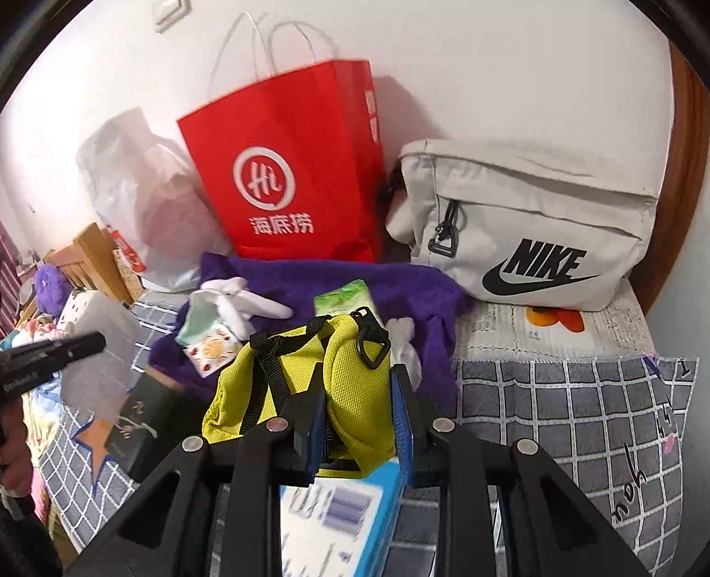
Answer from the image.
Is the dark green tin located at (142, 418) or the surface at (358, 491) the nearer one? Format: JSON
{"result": "surface at (358, 491)"}

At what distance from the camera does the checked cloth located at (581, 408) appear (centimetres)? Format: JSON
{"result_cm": 19.1}

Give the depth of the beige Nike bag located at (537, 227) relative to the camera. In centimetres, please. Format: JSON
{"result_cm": 23.3}

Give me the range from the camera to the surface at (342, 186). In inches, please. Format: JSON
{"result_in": 11.4}

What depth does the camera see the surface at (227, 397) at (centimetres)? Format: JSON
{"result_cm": 11.8}

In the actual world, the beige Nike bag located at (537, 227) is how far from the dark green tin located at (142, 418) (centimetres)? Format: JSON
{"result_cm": 44.3}

